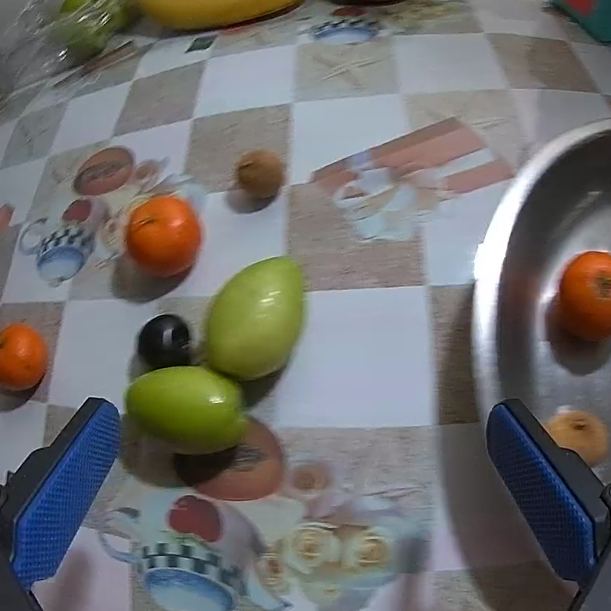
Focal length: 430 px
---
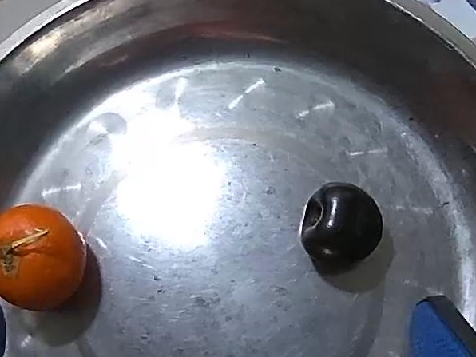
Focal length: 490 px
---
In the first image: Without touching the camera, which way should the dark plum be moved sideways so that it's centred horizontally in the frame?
right
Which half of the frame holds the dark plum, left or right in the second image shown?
right
